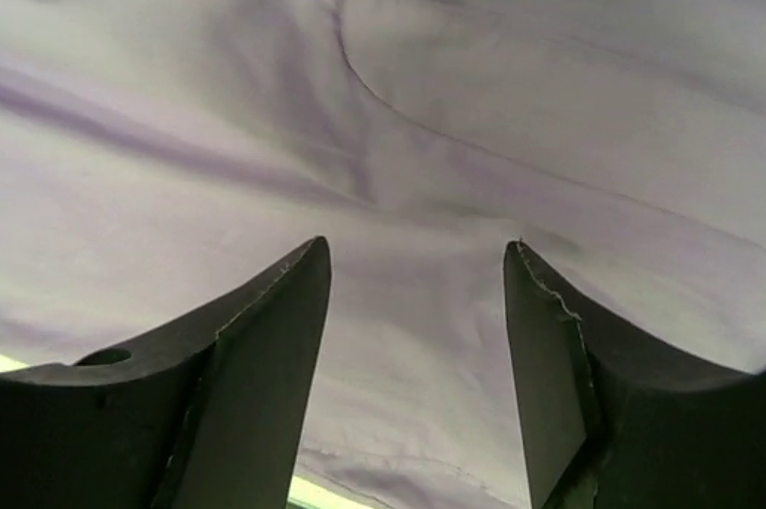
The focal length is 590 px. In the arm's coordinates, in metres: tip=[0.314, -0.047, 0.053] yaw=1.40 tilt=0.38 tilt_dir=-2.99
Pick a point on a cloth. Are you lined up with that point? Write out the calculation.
Cloth: pixel (616, 46)
Where the gripper would land: (435, 184)
Error right in the image ≈ 0.048 m
Error up in the image ≈ 0.047 m
Image right, in the arm's axes = (cos(yaw), sin(yaw)) = (cos(1.40), sin(1.40)) = (0.170, 0.985)
Image up, in the arm's axes = (-sin(yaw), cos(yaw)) = (-0.985, 0.170)
Move = error right × image right + error up × image up = 0.048 × (0.170, 0.985) + 0.047 × (-0.985, 0.170) = (-0.038, 0.055) m
Target = tip + move = (0.314, -0.047) + (-0.038, 0.055) = (0.276, 0.008) m
Length of the move = √((-0.038)² + 0.055²) = 0.067 m
Lined up (within 0.02 m)? 0.067 ≥ 0.02, so no
